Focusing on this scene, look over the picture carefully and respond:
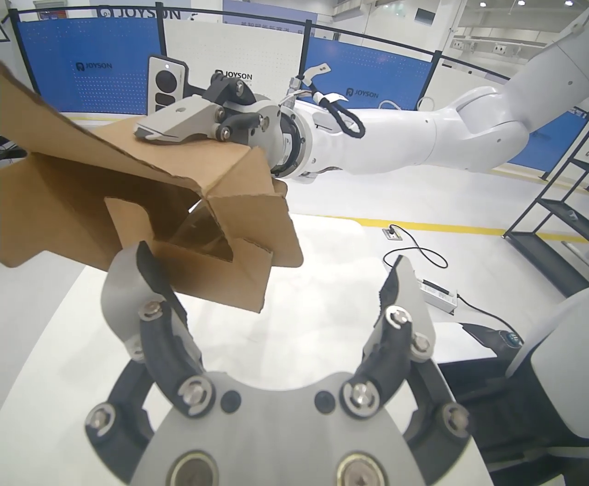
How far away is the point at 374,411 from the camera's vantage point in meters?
0.053

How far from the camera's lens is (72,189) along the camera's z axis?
9.7 cm

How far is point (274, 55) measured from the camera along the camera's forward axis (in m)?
2.211

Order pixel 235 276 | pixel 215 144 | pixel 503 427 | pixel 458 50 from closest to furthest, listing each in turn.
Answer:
pixel 235 276, pixel 215 144, pixel 503 427, pixel 458 50

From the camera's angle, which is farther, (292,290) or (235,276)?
(292,290)

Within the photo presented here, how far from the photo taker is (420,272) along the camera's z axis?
1385 millimetres

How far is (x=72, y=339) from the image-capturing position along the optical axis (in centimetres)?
28.5

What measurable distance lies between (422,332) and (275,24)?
2.968 meters

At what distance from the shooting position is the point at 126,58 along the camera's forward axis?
211.5 cm

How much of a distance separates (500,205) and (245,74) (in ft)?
10.080

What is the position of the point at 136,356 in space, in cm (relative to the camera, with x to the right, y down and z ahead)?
(-5.0, 3.8, 7.3)

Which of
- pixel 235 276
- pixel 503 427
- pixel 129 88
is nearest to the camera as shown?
pixel 235 276

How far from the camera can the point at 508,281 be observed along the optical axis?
4.617 ft

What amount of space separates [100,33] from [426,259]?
359.6 centimetres

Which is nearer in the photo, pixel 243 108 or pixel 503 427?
pixel 243 108

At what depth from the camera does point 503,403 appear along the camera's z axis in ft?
1.701

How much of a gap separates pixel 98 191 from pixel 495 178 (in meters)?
3.985

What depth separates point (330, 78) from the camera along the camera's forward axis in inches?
93.86

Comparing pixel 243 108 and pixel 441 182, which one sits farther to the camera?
pixel 441 182

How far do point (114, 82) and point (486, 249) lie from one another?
3.946 metres

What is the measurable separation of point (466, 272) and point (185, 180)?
1870mm

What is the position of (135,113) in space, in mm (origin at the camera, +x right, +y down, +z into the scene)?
(-1743, -1594, 2527)

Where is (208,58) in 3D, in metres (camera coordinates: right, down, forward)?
(-0.760, -1.971, 2.195)
